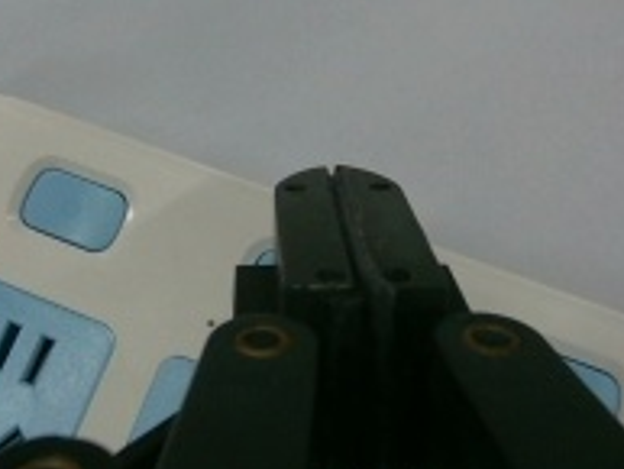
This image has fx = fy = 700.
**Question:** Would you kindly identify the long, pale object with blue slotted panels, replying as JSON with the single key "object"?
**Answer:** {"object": "power strip"}

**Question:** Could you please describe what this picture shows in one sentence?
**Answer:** A dark two-jawed gripper is held over a cream power strip with blue sockets and blue buttons, lying on a plain pale grey surface.

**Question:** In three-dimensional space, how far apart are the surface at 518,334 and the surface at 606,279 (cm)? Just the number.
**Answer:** 8.2

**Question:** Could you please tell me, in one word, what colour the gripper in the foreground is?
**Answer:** Black

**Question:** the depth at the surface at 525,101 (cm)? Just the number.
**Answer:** 15.7

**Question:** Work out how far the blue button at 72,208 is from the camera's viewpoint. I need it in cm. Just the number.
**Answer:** 12.0

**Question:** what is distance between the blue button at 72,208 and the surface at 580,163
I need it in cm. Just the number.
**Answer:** 10.5

